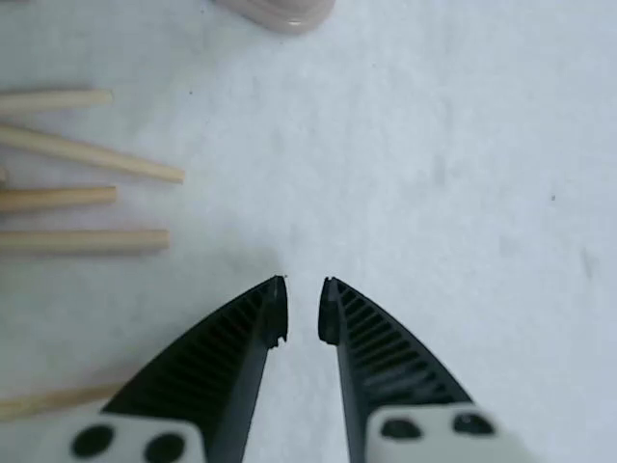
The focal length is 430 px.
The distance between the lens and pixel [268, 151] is 0.164 m.
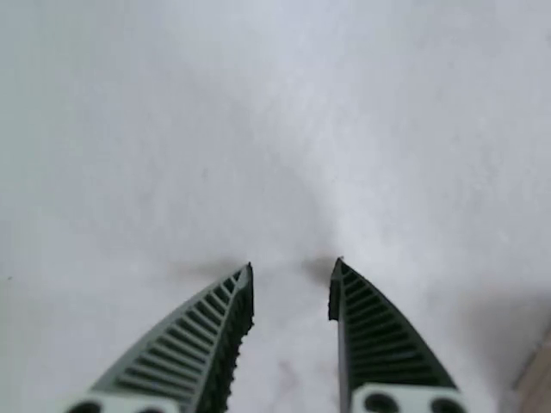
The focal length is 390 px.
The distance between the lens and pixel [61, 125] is 0.122 m.
